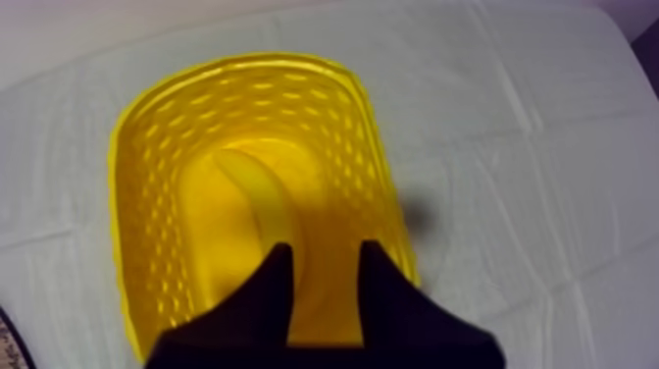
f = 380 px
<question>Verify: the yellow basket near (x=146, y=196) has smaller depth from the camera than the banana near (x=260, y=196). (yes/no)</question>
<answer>yes</answer>
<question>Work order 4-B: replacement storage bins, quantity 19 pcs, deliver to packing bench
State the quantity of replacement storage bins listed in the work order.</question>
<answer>The work order lists 19 pcs of replacement storage bins.</answer>
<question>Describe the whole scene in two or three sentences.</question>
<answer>A yellow basket with a textured pattern on its inner walls sits on a pale, creased covering, with a yellow banana lying inside it. The dark fingers of a gripper reach in from the bottom edge of the view. The image is somewhat blurry.</answer>
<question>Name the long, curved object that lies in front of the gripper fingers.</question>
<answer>A banana</answer>
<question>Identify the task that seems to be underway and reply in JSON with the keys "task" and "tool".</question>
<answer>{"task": "picking up or placing an item in a container", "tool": "two-fingered gripper"}</answer>
